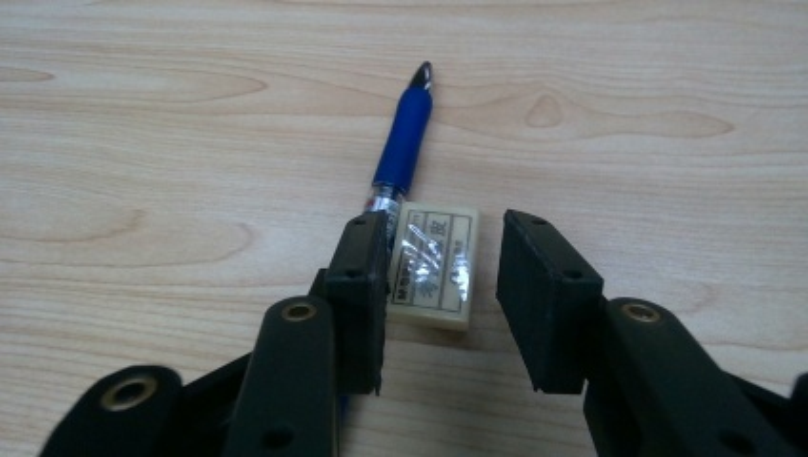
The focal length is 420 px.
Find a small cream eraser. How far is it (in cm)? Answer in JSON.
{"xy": [433, 265], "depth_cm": 10.8}
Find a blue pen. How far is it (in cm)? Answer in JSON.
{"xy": [401, 151], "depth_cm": 13.0}
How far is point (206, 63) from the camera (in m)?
0.170
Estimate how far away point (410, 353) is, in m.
0.111
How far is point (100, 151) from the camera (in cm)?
15.5
